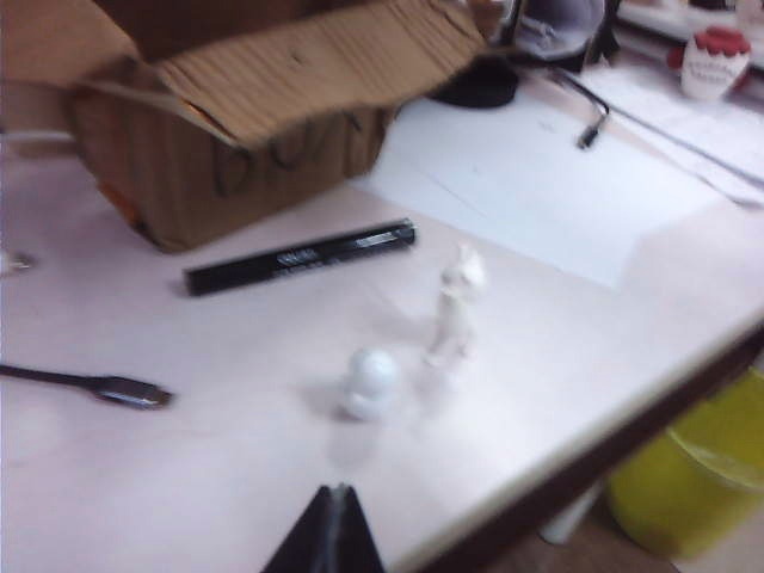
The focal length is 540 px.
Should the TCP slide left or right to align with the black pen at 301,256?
Left
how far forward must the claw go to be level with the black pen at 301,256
0.217 m
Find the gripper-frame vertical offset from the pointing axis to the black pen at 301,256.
Down: 0.056 m
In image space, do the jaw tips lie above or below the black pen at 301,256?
Below
